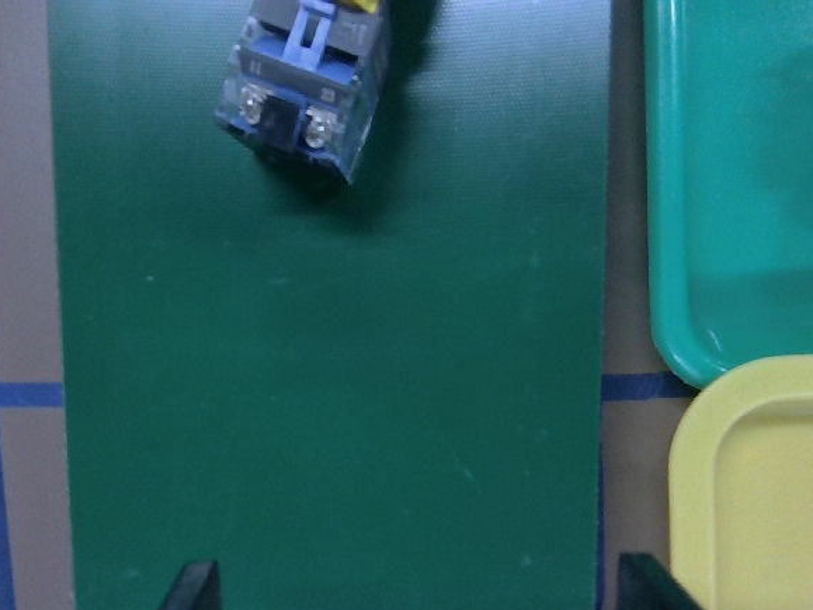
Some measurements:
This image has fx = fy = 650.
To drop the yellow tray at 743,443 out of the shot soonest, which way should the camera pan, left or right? Left
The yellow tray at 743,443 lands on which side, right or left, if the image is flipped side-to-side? Left
